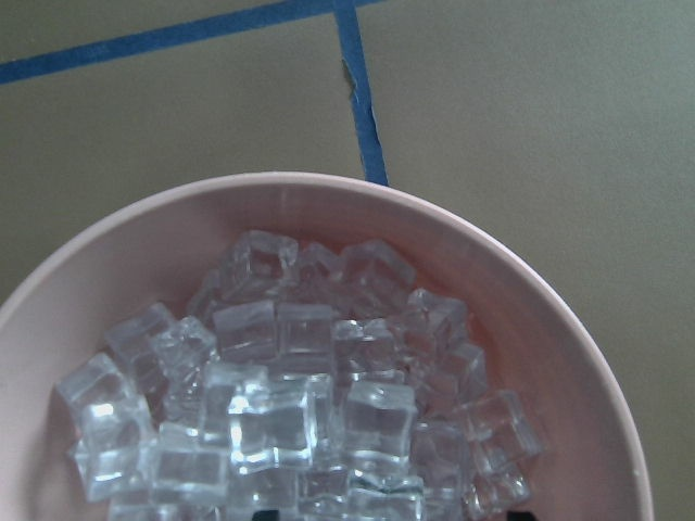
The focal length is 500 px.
Operator: I'd like to know the width of the ice located at (244,326). Answer in meters. A rough figure will do.
Robot: 0.02 m.
